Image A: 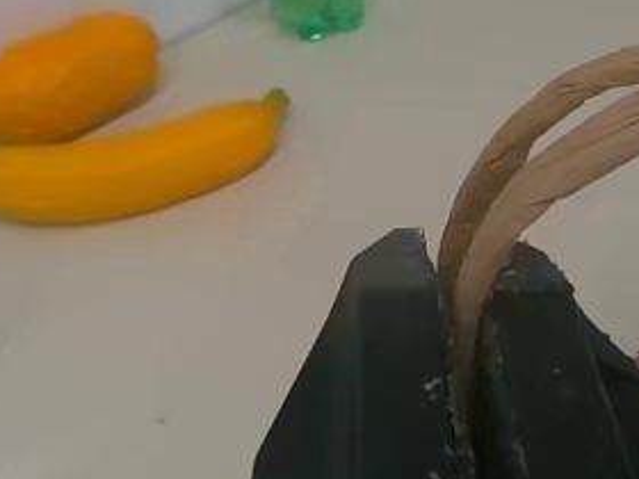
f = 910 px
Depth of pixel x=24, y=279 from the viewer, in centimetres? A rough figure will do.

About 42 cm

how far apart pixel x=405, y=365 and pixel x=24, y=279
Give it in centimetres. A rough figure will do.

About 38 cm

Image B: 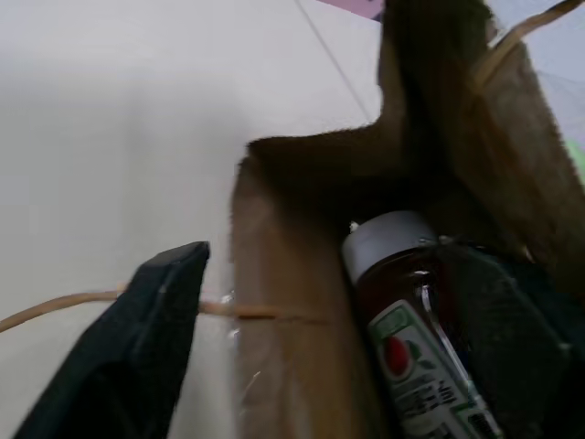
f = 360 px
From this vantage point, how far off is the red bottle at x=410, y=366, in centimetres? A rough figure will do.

About 13 cm

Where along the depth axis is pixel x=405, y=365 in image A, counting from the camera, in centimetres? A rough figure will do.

About 7 cm

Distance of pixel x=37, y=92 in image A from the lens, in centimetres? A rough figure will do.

About 48 cm

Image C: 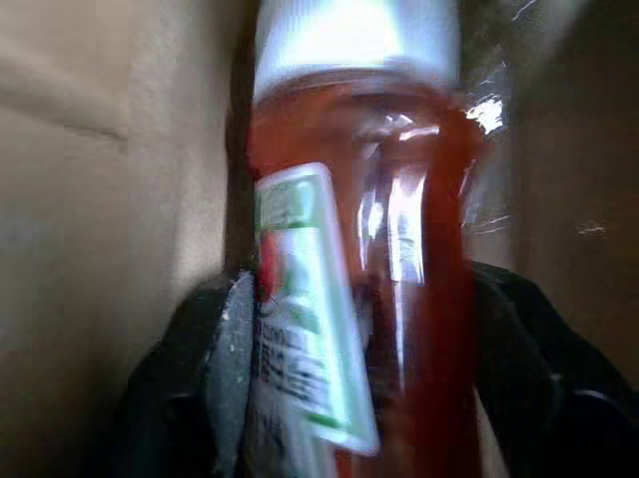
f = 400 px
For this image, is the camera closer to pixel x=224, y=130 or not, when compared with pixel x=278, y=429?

No

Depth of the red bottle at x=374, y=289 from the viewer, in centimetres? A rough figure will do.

About 7 cm

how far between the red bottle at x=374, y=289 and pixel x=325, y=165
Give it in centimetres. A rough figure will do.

About 3 cm

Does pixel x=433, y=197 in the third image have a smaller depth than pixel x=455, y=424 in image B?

Yes

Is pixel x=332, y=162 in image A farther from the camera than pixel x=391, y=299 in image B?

Yes

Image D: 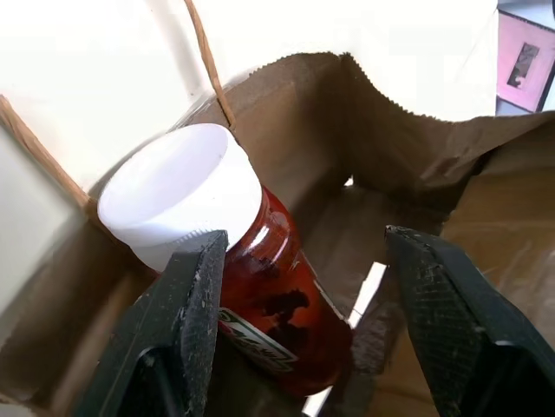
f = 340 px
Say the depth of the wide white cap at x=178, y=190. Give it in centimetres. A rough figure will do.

About 10 cm

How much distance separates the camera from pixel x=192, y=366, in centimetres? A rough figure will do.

About 7 cm

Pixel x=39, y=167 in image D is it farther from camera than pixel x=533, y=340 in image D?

Yes

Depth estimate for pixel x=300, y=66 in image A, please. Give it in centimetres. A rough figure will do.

About 55 cm

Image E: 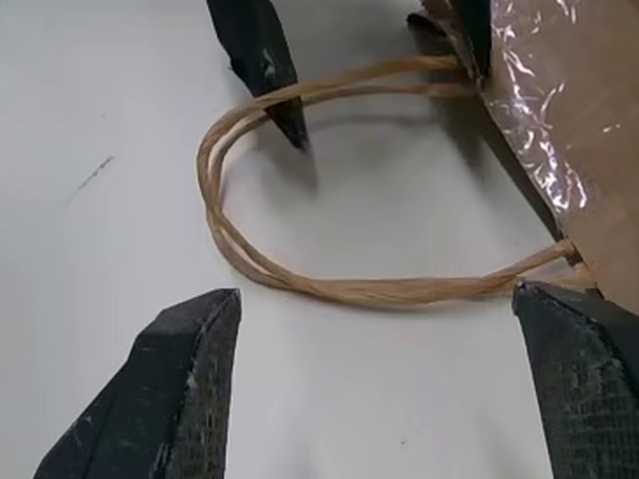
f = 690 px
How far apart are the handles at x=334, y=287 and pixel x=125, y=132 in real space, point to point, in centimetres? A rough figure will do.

About 9 cm

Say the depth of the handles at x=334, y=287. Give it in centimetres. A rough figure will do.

About 18 cm

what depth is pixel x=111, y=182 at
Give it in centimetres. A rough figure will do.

About 21 cm

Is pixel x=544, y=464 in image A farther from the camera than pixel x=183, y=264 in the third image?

No

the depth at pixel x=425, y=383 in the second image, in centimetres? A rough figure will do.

About 12 cm

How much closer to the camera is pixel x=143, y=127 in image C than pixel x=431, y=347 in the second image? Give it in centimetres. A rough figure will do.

4 cm

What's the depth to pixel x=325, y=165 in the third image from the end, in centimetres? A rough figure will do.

About 8 cm

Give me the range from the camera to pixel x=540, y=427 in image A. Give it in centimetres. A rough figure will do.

About 6 cm

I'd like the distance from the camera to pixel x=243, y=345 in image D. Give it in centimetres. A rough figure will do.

About 14 cm

